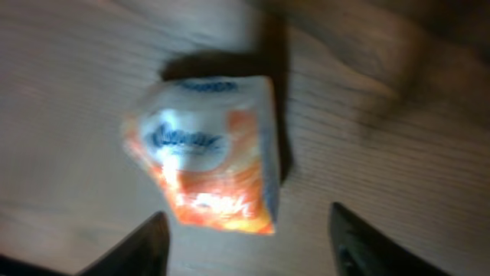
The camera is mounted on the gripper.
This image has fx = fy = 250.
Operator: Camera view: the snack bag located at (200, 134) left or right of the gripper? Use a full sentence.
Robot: The snack bag lies to the gripper's left.
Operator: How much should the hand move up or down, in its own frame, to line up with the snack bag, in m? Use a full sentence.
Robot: In the gripper frame, the vertical correction needed to align with the snack bag is 0.04 m up.
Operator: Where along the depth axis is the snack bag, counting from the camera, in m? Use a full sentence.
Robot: Relative to the camera, the snack bag sits at a depth of 0.08 m.
